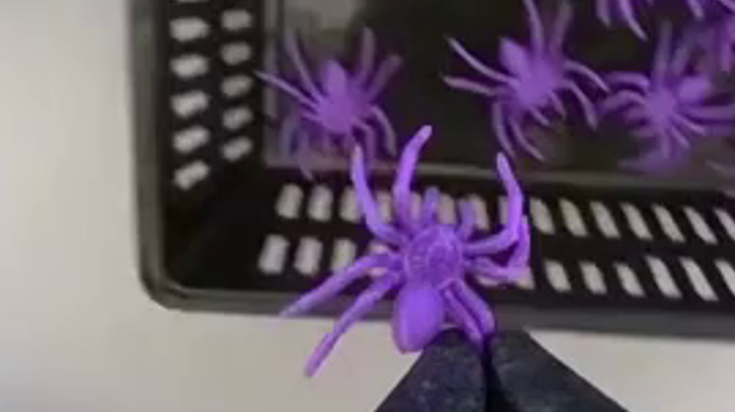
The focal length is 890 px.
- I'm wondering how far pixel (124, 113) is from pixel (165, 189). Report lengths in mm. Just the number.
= 55
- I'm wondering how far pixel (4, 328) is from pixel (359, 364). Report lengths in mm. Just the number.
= 88
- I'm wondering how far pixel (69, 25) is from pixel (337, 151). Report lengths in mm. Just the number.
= 67
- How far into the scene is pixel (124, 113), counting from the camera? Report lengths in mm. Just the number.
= 203
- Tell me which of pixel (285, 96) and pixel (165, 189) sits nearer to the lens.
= pixel (165, 189)
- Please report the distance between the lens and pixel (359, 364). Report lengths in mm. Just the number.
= 217
